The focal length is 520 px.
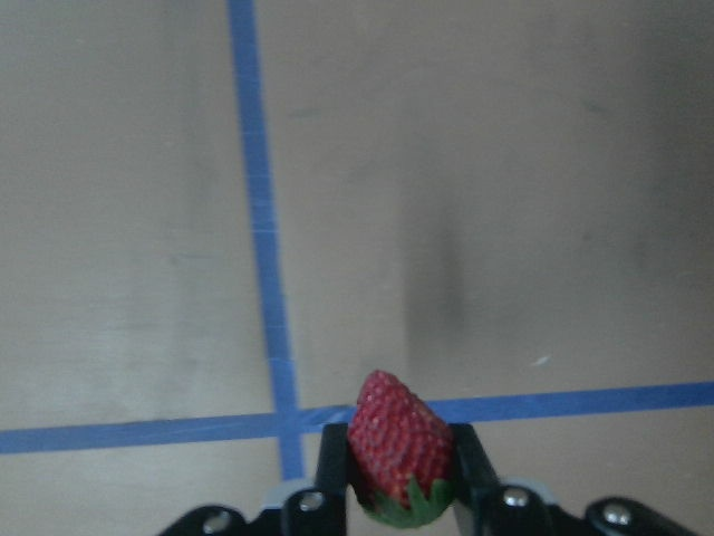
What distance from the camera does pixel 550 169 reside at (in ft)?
0.642

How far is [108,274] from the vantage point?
20.0 centimetres

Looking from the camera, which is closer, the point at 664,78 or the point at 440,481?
the point at 440,481

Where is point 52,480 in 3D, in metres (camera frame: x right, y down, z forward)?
(-0.123, 0.085, 0.208)

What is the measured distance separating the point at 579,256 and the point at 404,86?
0.304ft

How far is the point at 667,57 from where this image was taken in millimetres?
191

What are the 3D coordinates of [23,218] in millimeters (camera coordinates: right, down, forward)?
(-128, -20, 197)

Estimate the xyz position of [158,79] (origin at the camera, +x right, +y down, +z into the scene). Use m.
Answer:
(-0.074, -0.070, 0.192)

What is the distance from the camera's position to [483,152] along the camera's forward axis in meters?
0.195

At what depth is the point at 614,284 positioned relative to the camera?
200 millimetres

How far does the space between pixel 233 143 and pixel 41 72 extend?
7.6cm

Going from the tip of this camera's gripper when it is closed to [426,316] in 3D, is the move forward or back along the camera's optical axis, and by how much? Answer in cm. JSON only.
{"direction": "forward", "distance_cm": 4.1}

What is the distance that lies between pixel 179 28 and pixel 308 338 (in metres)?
0.125

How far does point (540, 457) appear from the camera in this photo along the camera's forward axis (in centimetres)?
20.7

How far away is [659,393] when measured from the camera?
0.205 m

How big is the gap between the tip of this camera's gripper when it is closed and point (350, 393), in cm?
4.8

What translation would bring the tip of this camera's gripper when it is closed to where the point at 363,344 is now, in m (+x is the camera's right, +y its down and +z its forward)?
(-0.010, -0.029, 0.042)

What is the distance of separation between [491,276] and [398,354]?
47mm

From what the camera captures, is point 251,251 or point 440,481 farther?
point 251,251

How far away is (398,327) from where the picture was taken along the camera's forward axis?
0.662ft

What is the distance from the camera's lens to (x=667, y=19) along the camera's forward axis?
19.0 centimetres

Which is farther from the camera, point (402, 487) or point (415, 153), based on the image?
point (415, 153)

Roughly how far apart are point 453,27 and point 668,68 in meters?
0.082

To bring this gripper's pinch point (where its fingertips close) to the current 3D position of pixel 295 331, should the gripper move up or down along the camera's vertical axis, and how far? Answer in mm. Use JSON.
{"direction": "up", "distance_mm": 34}
